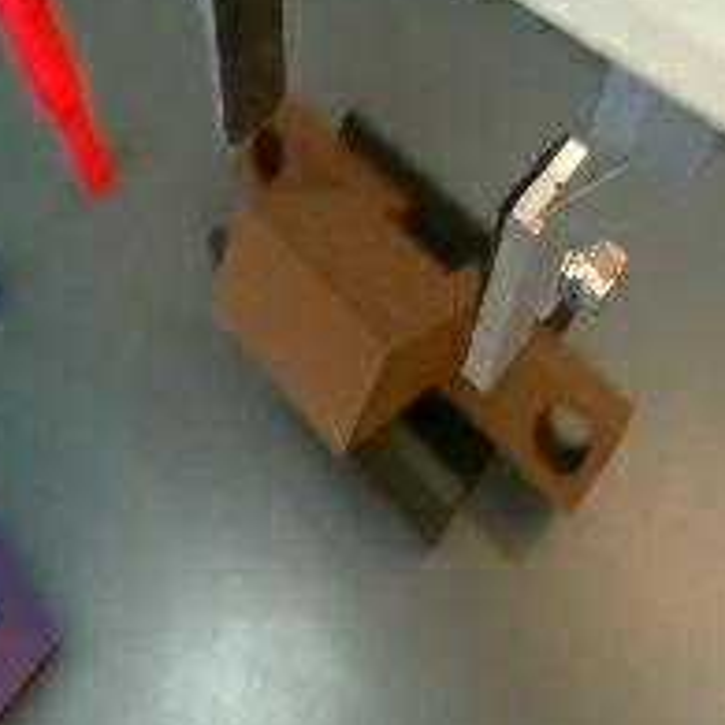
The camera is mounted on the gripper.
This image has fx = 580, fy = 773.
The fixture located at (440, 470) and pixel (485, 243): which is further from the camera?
pixel (485, 243)
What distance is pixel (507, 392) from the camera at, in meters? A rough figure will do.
around 0.22 m
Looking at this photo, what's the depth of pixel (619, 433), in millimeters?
around 203 mm
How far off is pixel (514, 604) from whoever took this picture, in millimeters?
around 230 mm
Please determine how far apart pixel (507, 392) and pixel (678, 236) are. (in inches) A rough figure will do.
around 5 in
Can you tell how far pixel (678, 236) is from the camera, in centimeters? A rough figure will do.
around 29 cm
